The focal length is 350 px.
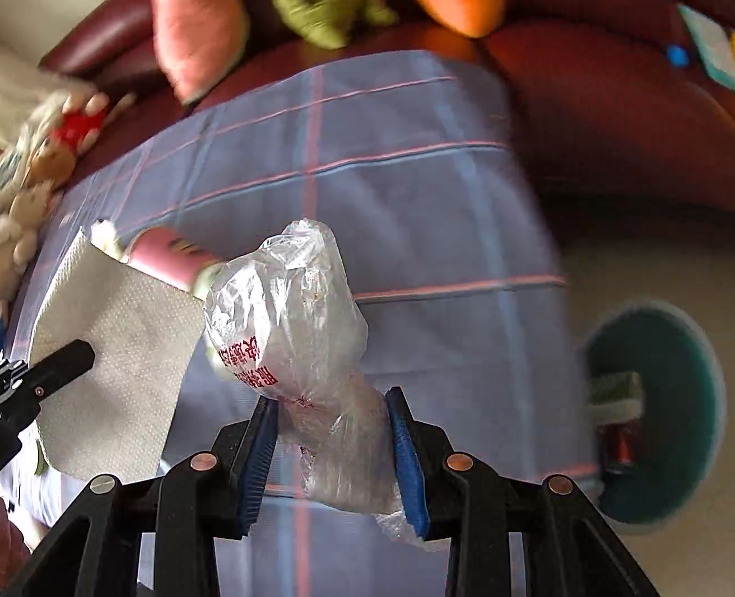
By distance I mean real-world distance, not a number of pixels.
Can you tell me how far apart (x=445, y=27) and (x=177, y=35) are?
66.4 cm

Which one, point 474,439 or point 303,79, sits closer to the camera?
point 474,439

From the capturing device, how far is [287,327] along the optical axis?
0.294 feet

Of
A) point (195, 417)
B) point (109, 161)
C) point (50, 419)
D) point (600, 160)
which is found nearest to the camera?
point (50, 419)

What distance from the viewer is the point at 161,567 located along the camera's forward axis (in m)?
0.037

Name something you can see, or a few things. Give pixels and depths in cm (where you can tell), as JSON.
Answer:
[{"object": "towel", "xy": [114, 355], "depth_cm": 15.4}, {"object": "teal round bin", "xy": [657, 415]}]

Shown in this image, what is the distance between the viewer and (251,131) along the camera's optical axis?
0.425 metres

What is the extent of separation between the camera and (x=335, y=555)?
0.191m

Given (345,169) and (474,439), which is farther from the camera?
(345,169)

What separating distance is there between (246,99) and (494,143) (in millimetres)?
400

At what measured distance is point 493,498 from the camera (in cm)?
6.2

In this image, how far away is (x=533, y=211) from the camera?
27.8 centimetres

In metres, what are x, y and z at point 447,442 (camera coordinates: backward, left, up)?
(-0.086, -0.022, -0.038)

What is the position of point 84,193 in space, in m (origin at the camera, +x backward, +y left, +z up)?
(-0.522, 0.586, 0.233)

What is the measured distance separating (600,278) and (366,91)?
66.6 centimetres

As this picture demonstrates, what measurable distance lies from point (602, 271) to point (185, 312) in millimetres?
859

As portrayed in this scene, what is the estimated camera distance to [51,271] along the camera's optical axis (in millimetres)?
435

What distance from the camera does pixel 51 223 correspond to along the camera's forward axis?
0.525 metres
